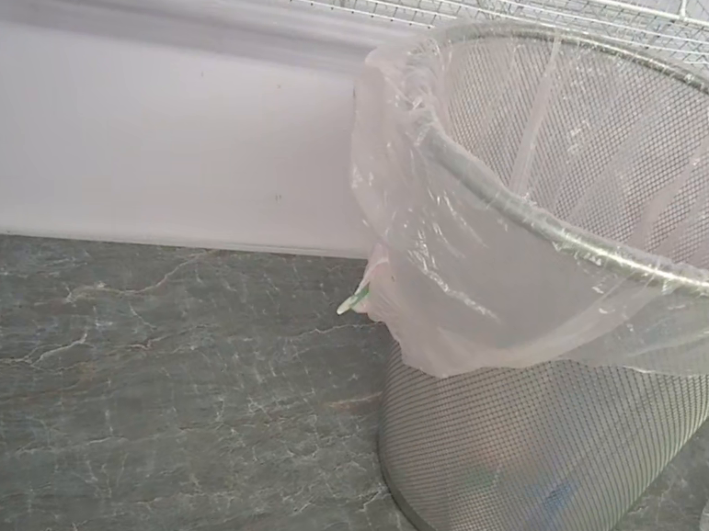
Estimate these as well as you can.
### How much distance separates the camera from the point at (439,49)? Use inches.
14.9 in

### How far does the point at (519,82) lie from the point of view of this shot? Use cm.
43.9 cm

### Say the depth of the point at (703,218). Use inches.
16.5 in

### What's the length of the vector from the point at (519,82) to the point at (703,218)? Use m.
0.160 m

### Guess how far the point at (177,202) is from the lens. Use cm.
66.5 cm

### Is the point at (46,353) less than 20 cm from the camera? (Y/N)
N

